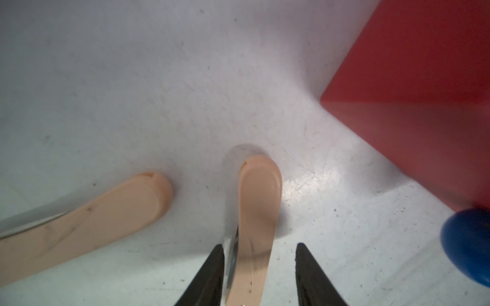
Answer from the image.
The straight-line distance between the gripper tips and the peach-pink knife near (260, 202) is 0.031 m.
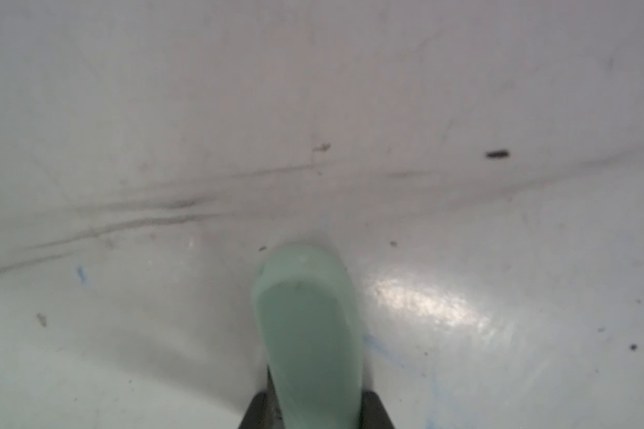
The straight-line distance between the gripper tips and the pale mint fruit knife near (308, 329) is 0.030 m.
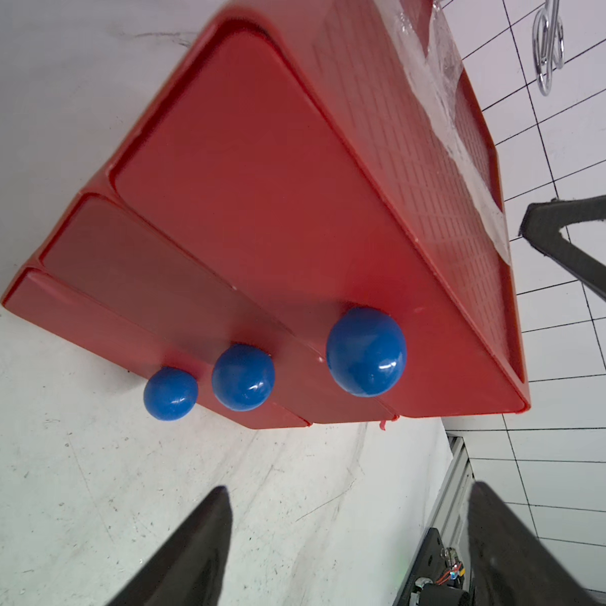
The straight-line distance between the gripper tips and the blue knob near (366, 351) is 0.043 m.
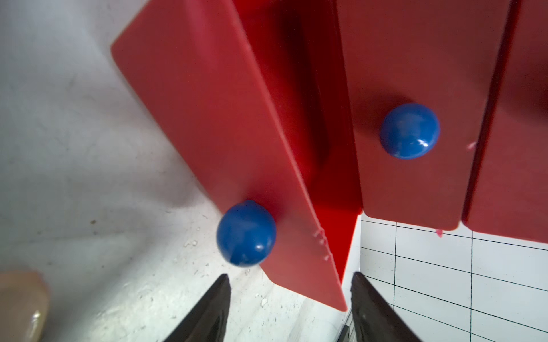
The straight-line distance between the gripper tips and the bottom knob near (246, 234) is 0.029 m.
